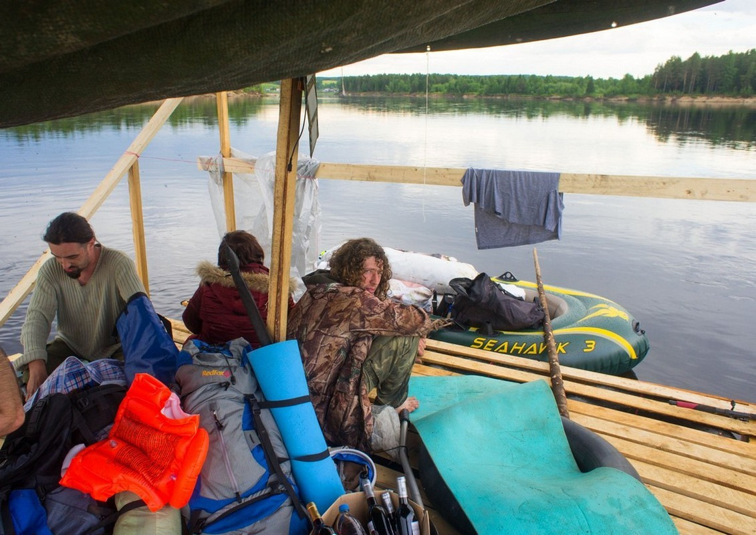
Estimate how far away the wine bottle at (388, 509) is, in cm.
170.0
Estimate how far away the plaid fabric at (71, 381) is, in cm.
190.4
